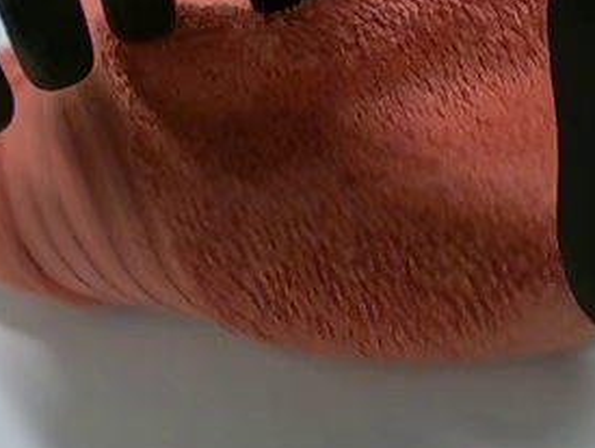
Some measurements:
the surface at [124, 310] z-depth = 7.8 inches
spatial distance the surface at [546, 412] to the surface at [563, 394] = 0.2 inches
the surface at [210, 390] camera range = 7.0 inches
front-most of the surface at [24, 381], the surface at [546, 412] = the surface at [546, 412]
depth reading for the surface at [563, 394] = 6.3 inches
